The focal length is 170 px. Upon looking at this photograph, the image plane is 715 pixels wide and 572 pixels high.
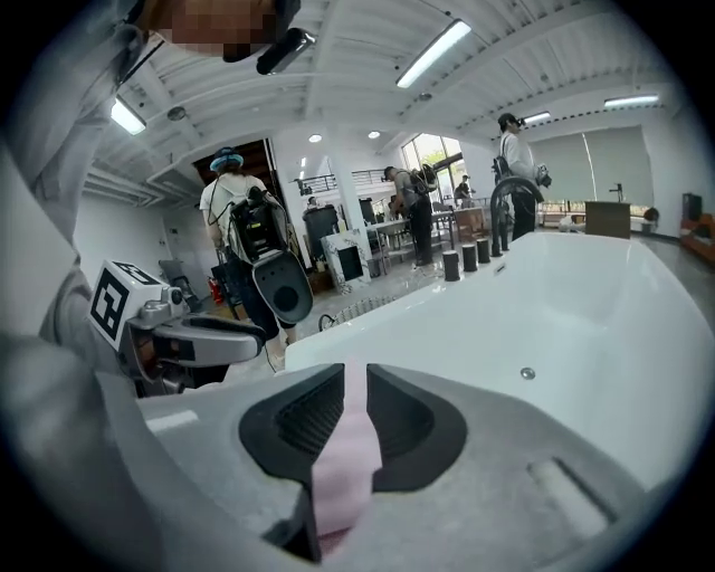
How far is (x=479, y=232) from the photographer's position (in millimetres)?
3518

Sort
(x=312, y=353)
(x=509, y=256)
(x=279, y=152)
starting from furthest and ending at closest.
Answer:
(x=279, y=152) → (x=509, y=256) → (x=312, y=353)

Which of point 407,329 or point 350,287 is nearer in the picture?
point 407,329

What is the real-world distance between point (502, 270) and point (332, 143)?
112.20 inches

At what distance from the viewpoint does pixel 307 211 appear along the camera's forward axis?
2.620 meters

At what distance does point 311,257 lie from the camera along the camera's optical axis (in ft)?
9.205

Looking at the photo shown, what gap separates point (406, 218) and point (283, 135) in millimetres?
2416

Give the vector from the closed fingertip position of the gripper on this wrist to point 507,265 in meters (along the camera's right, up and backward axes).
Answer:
(0.604, 0.119, -0.415)

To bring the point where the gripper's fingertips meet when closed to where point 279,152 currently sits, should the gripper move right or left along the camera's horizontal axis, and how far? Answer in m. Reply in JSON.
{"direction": "left", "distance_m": 1.197}

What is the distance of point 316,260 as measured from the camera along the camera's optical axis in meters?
2.694

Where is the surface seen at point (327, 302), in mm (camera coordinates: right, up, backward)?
(-336, -257, -2157)

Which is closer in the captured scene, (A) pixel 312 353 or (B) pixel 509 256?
(A) pixel 312 353

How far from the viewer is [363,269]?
227.0 centimetres

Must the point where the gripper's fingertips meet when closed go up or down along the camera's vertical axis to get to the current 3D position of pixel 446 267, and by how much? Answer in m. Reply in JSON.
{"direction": "up", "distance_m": 0.096}

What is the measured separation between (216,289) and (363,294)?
2439 mm

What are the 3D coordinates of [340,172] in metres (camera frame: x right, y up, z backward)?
(-0.209, 1.679, -2.318)

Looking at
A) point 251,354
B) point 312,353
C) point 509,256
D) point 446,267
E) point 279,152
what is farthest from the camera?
point 279,152

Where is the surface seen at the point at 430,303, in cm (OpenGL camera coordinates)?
(19.0, -5.2, -39.6)

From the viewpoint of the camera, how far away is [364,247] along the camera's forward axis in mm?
2419

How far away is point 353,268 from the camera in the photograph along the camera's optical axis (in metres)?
2.231

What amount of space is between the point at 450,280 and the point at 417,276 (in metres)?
1.824

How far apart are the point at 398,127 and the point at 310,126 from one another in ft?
5.794

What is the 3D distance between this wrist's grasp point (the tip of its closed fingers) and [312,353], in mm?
238

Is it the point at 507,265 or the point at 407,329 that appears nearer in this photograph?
the point at 407,329

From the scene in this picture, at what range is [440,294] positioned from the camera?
1.358ft

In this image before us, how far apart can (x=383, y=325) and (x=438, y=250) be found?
3410mm

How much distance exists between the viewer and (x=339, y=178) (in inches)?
93.39
